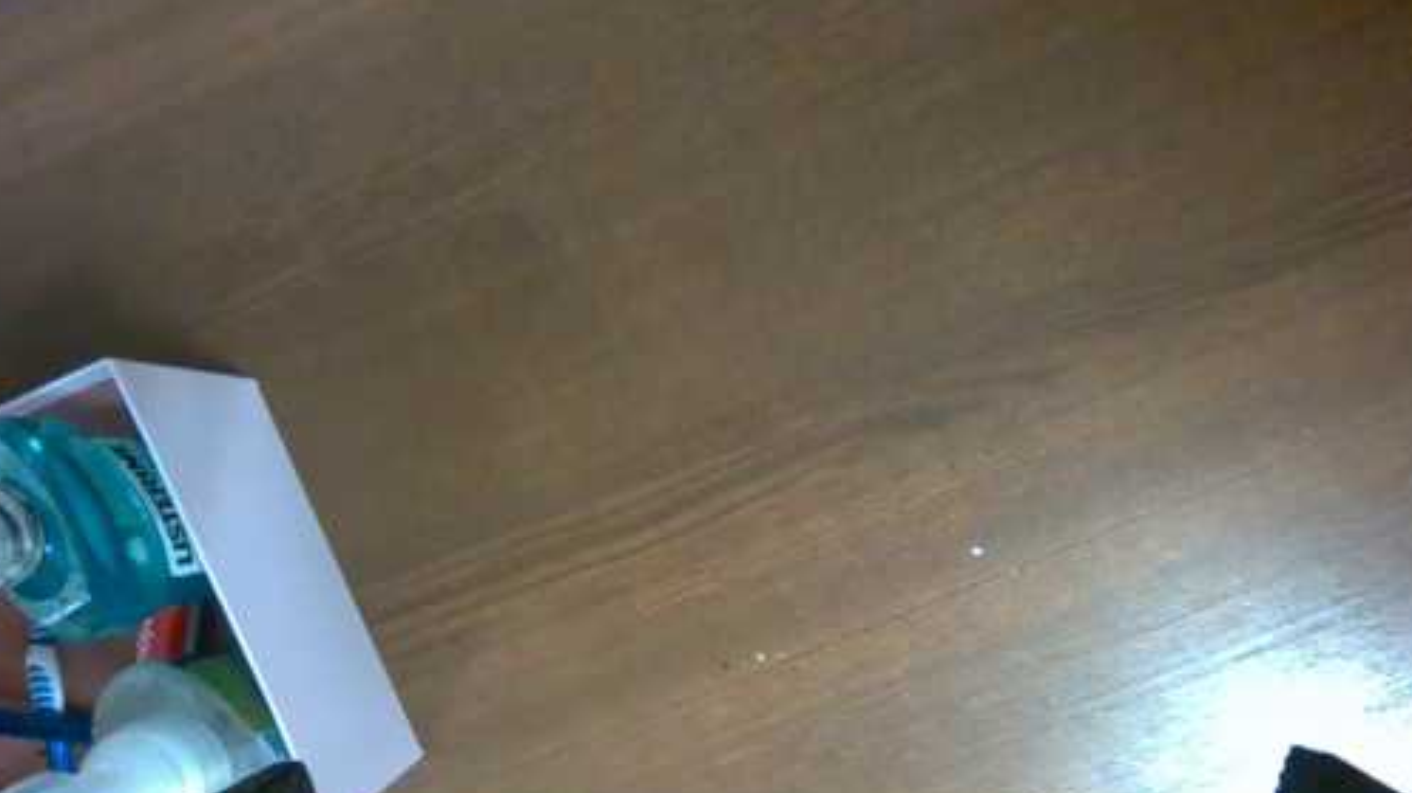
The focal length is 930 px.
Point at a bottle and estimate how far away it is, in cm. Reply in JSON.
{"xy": [49, 527], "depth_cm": 28.5}
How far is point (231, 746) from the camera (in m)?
0.32
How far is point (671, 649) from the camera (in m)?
0.42
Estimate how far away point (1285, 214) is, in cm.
41.1
